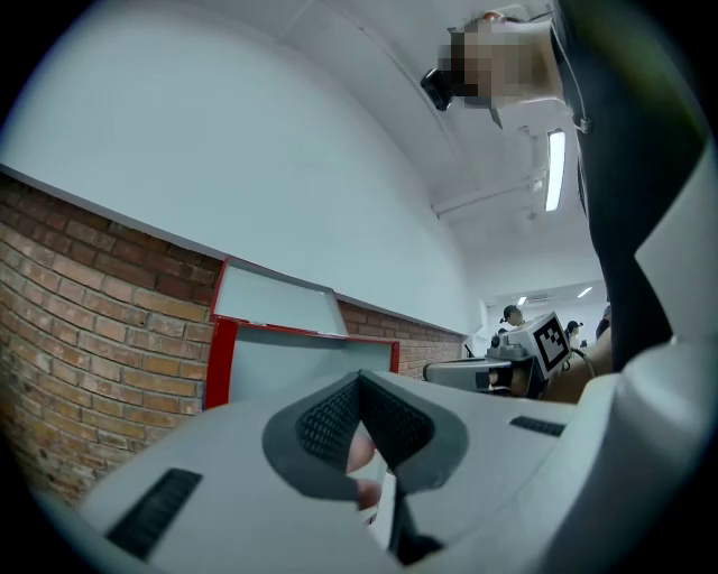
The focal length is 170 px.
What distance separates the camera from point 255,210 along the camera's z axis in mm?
445

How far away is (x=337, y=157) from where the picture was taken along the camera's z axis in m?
0.739

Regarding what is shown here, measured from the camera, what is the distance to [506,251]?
260.3 cm

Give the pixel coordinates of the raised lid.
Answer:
(275, 302)

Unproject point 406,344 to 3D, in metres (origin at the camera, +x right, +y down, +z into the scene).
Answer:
(0.364, 0.439, 1.238)

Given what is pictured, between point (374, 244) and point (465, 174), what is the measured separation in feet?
5.906

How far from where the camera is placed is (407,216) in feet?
4.049

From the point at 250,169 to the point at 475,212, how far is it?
2818 millimetres

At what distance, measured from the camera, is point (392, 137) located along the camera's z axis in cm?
133.1

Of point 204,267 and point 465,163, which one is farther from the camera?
point 465,163

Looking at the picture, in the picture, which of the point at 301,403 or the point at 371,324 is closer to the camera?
the point at 301,403

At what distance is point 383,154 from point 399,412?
1.546 m

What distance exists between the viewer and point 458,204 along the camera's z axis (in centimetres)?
172.4

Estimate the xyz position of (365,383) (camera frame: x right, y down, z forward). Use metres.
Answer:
(0.004, 0.060, 0.097)

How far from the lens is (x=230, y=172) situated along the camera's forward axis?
1.269 feet

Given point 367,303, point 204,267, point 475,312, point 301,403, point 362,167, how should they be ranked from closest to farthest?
point 301,403 < point 204,267 < point 367,303 < point 362,167 < point 475,312

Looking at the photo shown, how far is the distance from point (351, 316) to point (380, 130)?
1627 mm

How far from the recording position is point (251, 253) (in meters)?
0.431

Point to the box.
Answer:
(291, 370)
